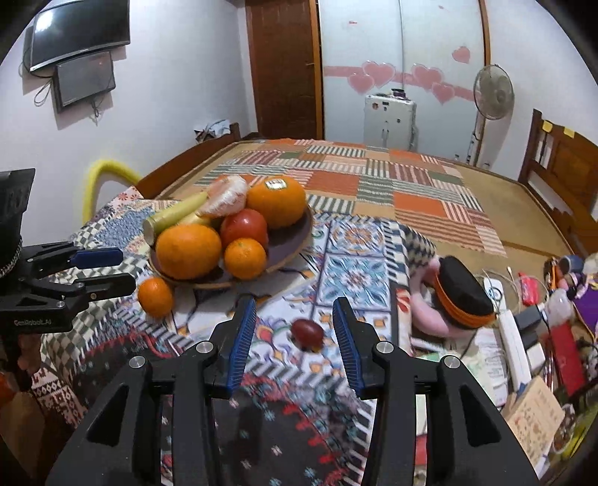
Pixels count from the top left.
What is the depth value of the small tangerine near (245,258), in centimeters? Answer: 17.6 cm
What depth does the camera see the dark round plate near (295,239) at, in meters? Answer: 0.236 m
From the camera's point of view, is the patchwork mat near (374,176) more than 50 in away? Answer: no
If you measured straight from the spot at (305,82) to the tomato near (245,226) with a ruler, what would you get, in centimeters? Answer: 267.0 cm
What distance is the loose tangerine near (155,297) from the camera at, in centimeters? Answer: 17.0 cm
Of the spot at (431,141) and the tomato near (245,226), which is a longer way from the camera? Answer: the spot at (431,141)
